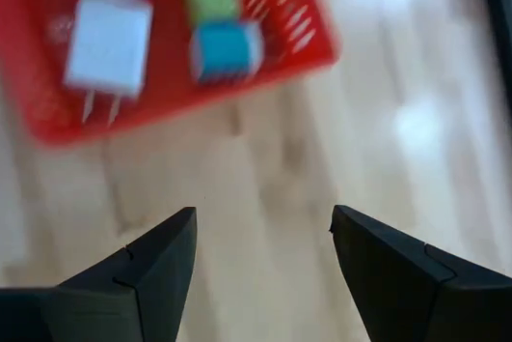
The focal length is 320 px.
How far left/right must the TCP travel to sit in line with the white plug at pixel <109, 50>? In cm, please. Left by 7.9 cm.
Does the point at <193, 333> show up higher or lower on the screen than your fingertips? Lower.
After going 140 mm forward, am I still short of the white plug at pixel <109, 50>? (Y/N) N.
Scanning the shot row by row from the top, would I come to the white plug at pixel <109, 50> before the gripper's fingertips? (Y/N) Y.
